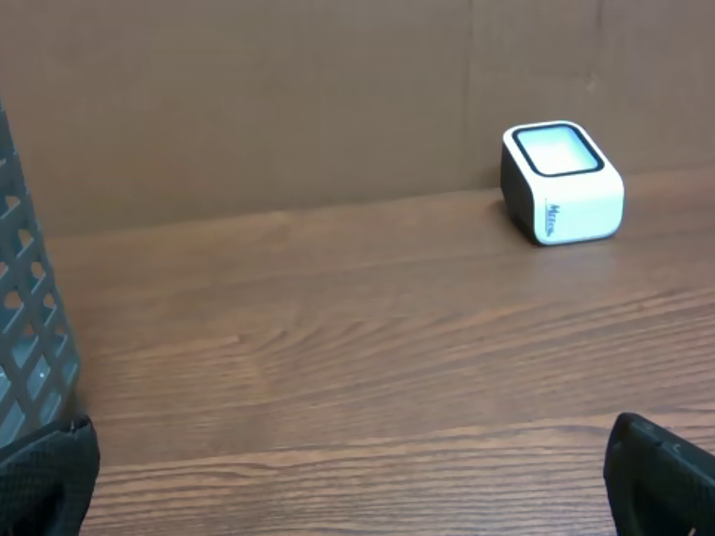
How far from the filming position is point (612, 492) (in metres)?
0.09

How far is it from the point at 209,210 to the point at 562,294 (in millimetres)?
446

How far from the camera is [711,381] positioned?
0.32 m

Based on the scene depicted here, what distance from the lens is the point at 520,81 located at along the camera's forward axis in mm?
575

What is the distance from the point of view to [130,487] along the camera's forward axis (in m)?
0.29

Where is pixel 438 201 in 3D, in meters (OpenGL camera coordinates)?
(0.101, 0.083, -0.610)

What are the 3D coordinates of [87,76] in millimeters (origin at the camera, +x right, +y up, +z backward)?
(-317, 224, -554)

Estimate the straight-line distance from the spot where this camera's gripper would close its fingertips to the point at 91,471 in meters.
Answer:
0.05

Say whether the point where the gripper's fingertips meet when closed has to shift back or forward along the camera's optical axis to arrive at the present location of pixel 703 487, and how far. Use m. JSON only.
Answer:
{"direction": "back", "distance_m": 0.028}

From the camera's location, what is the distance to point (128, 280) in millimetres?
504

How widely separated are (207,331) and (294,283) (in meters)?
0.10

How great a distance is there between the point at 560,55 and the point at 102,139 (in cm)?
56.0

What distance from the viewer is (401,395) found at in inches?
13.11

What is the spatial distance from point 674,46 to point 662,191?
16.5cm

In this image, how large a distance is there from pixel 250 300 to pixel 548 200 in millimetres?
298

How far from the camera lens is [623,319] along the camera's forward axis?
0.38 metres

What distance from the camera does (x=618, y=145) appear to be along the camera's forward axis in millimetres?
619

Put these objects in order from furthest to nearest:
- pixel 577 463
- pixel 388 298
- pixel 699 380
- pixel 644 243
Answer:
pixel 644 243 → pixel 388 298 → pixel 699 380 → pixel 577 463

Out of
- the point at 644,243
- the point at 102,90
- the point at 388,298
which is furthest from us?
the point at 102,90

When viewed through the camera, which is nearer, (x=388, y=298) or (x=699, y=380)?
(x=699, y=380)

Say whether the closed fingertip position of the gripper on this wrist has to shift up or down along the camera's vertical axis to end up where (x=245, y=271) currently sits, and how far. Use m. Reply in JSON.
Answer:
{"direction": "up", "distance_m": 0.030}

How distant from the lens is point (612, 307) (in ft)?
1.30

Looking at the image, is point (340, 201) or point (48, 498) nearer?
point (48, 498)

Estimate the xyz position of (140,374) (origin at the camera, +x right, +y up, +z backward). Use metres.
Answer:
(-0.171, -0.084, -0.374)

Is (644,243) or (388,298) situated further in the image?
(644,243)

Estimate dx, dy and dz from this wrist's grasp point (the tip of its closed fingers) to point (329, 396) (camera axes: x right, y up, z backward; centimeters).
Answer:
(-1.6, -5.6, -24.2)

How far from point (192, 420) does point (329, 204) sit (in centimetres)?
36.5
